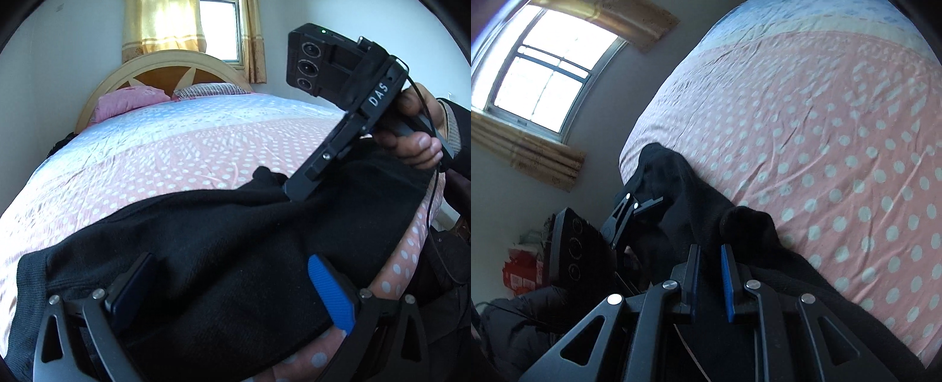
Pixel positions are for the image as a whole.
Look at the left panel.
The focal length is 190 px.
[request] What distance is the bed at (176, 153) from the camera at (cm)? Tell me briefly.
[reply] From the viewpoint of this photo, the bed at (176, 153) is 29.0 cm away.
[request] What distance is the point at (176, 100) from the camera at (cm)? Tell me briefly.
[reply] From the viewpoint of this photo, the point at (176, 100) is 117.1 cm away.
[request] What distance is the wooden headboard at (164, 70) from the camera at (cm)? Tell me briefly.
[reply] From the viewpoint of this photo, the wooden headboard at (164, 70) is 137.9 cm away.
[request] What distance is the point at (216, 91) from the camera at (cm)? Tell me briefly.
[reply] From the viewpoint of this photo, the point at (216, 91) is 142.2 cm away.
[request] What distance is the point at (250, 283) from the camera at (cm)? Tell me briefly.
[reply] From the viewpoint of this photo, the point at (250, 283) is 9.4 cm away.
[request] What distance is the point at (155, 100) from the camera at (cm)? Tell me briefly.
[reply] From the viewpoint of this photo, the point at (155, 100) is 116.6 cm away.
